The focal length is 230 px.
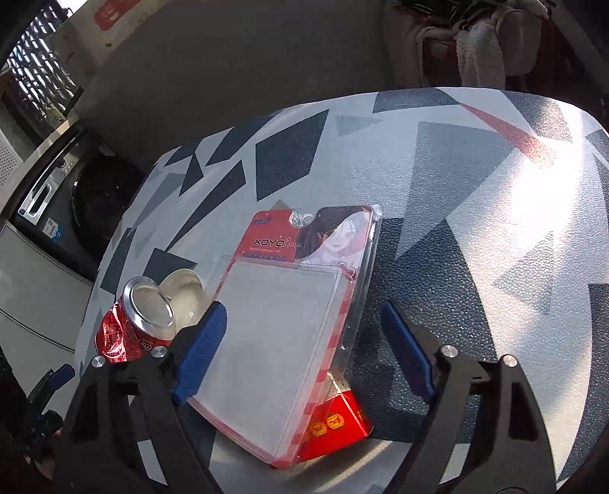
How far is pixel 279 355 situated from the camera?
0.106 m

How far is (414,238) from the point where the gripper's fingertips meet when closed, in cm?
8.1

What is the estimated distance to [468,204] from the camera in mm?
133

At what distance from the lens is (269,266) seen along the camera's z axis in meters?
0.143

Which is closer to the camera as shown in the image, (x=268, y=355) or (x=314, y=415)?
(x=314, y=415)

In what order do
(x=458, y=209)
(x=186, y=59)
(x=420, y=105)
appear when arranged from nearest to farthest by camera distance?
(x=458, y=209) → (x=420, y=105) → (x=186, y=59)

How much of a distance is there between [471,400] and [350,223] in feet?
0.408

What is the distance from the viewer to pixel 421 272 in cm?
12.7

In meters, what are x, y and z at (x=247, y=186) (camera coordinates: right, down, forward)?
(-0.064, -0.064, 0.251)

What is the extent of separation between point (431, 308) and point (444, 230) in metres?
0.053

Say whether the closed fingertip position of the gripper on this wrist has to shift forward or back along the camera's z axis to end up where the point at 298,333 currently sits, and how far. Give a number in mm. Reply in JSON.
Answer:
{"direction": "back", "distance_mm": 21}

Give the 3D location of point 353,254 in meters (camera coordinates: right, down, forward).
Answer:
(0.025, 0.006, 0.120)

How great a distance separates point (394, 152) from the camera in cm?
18.6

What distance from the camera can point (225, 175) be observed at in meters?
0.288

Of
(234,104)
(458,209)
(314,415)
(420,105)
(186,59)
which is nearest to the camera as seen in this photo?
(314,415)

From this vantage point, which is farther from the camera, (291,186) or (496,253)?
(291,186)

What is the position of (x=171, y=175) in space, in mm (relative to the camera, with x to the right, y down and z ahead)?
(-263, -134, 394)

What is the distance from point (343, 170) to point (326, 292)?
0.127 meters

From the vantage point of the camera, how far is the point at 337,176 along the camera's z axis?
200mm

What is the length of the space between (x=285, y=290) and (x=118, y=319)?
0.190 meters

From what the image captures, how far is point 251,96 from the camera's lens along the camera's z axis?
33.04 inches

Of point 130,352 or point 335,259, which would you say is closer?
point 335,259

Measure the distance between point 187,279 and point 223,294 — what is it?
72 mm

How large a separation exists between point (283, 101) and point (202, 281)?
3.121 feet

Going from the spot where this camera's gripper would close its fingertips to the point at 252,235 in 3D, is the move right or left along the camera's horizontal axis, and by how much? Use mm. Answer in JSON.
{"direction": "left", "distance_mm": 39}

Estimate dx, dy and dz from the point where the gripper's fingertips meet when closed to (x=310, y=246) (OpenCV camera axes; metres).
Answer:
(0.002, -0.035, 0.008)

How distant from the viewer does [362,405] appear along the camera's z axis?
102 mm
